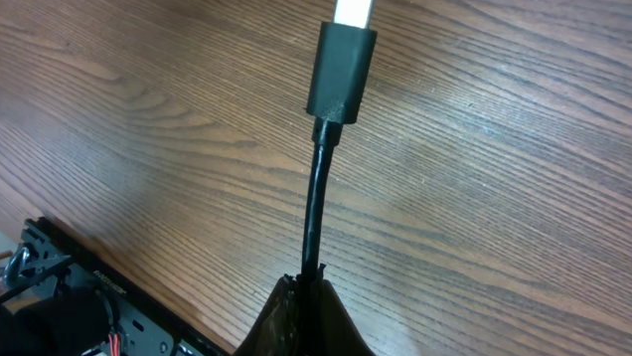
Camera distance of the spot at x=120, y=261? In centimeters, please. around 36.2 centimeters
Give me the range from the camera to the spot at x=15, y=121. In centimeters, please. around 40.9 centimeters
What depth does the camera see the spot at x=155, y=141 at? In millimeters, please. around 336 millimeters
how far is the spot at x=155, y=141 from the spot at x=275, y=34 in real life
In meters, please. around 0.168 meters
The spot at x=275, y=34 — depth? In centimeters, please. around 28.6 centimeters
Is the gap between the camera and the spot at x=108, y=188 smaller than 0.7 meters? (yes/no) yes
